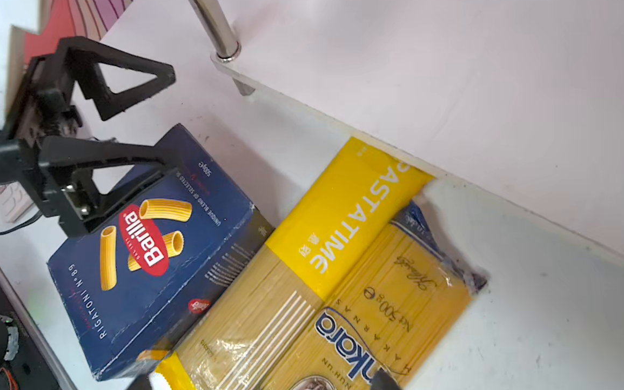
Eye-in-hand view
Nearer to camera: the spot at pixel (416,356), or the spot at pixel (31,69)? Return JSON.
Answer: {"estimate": "spot at pixel (31,69)"}
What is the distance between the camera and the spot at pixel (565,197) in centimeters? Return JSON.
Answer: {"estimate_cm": 28.5}
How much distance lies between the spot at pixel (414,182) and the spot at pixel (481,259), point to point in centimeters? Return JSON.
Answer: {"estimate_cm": 8.2}
